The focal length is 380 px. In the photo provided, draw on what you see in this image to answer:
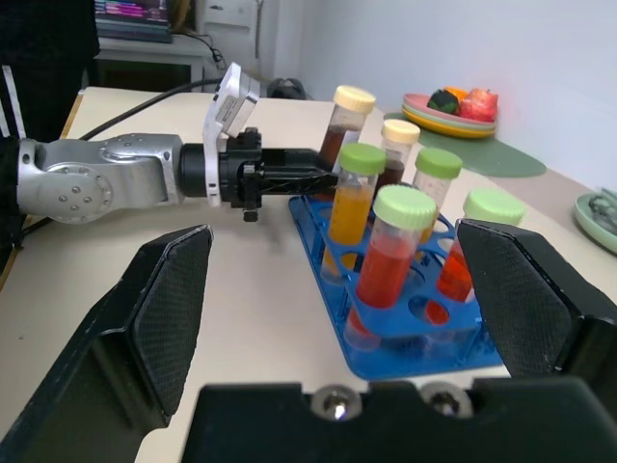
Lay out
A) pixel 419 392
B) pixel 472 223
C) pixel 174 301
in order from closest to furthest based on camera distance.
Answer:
pixel 419 392
pixel 174 301
pixel 472 223

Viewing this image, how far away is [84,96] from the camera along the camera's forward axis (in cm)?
77.0

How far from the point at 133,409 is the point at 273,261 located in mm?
271

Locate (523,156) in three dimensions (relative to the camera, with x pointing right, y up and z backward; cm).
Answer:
(41.6, 14.1, -71.3)

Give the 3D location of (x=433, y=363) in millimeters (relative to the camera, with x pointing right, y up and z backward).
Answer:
(87, -88, -253)

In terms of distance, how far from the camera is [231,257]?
1.093 feet

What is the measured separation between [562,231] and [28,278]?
56.4 centimetres

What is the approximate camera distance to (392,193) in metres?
0.21

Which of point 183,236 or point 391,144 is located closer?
point 183,236

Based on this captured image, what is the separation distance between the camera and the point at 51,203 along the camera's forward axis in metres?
0.29

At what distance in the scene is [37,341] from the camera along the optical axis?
238mm

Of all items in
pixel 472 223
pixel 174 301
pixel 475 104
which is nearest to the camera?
pixel 174 301

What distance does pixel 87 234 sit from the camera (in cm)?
32.8

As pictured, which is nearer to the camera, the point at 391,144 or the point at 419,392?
the point at 419,392

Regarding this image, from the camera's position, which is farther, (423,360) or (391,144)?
(391,144)

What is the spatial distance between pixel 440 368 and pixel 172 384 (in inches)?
8.73

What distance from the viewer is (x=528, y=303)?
0.235 ft

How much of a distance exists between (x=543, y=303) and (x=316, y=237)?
25.5 centimetres

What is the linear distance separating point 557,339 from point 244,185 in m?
0.27

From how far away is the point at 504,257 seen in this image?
0.08 m

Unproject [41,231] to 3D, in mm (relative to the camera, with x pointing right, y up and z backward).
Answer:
(-226, 0, -326)

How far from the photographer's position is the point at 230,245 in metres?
0.35

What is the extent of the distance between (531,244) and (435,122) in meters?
0.71
